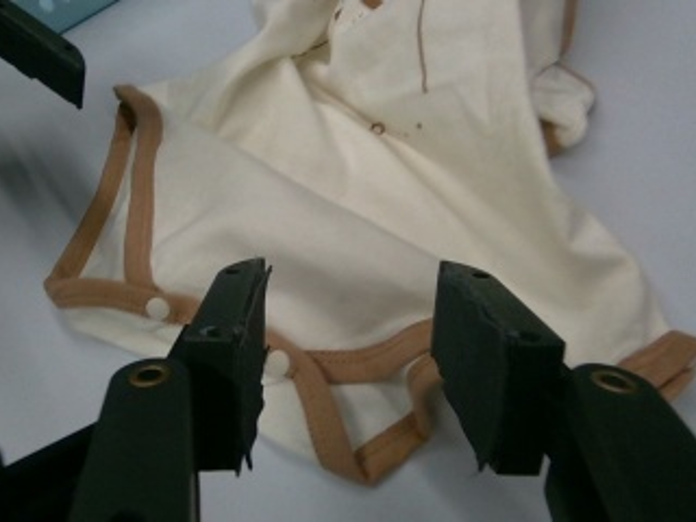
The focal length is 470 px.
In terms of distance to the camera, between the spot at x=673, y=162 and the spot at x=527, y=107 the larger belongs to the spot at x=673, y=162.
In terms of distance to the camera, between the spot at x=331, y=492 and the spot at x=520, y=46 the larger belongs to the spot at x=520, y=46.
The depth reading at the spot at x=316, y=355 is 6.6 in.
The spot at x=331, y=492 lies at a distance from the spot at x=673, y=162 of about 7.1 in.
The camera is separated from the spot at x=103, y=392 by 6.8 in.
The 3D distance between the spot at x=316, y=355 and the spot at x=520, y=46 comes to 5.1 in.
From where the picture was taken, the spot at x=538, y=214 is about 6.9 in away.
